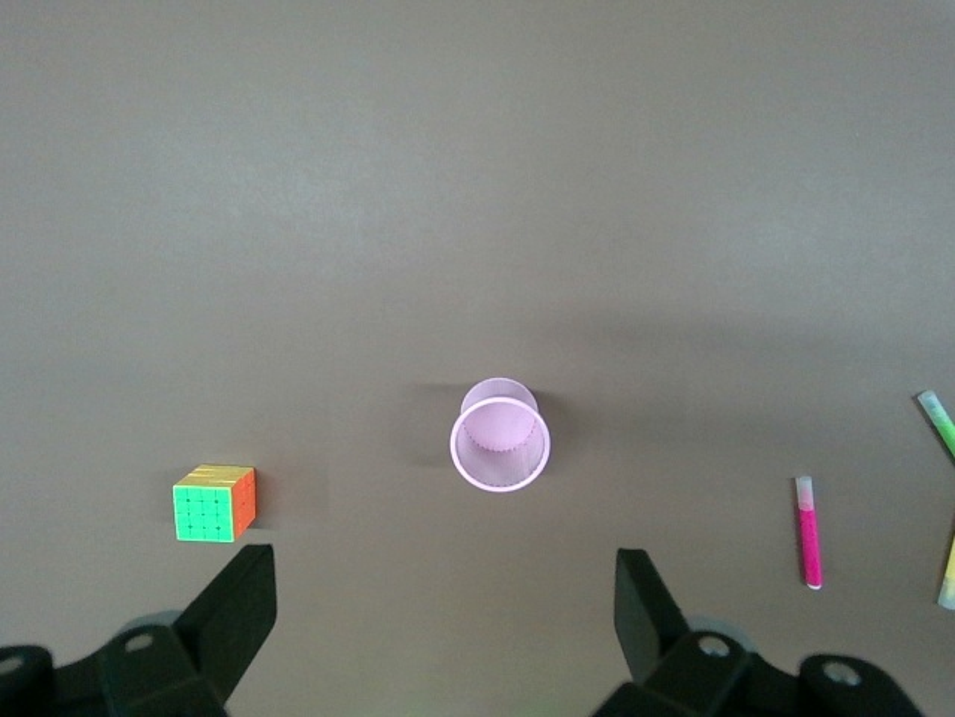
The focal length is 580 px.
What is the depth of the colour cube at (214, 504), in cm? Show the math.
Actual size ≈ 8.2 cm
Edges: (214, 465), (214, 541)
Size in pixels = 541 − 465 = 76 px
Depth = focal length × actual size / size in pixels = 580 × 8.2 / 76 = 62.6 cm
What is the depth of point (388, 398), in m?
0.620
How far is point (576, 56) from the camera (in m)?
0.554
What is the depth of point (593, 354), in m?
0.608
